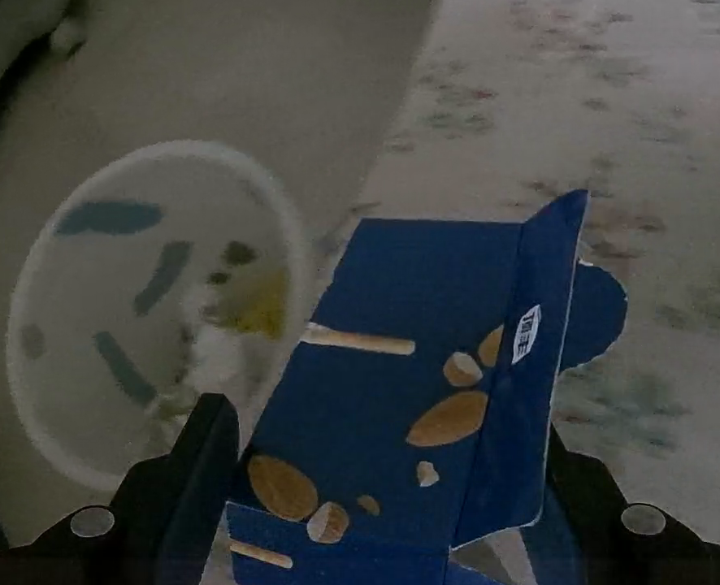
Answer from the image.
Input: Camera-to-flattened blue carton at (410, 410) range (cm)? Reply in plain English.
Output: Depth: 10.9 centimeters.
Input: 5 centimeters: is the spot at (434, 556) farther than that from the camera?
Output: yes
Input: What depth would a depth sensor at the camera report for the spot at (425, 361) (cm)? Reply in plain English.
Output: Approximately 11.6 centimeters.
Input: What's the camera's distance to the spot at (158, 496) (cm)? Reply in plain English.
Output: Somewhere near 8.1 centimeters.
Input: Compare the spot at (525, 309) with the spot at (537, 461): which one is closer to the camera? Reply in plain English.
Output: It looks like the spot at (537, 461) is nearer.
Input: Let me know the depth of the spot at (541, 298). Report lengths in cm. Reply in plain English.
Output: It's about 11.2 centimeters away.
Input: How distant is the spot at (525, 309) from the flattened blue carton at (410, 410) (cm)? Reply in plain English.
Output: About 3.4 centimeters.
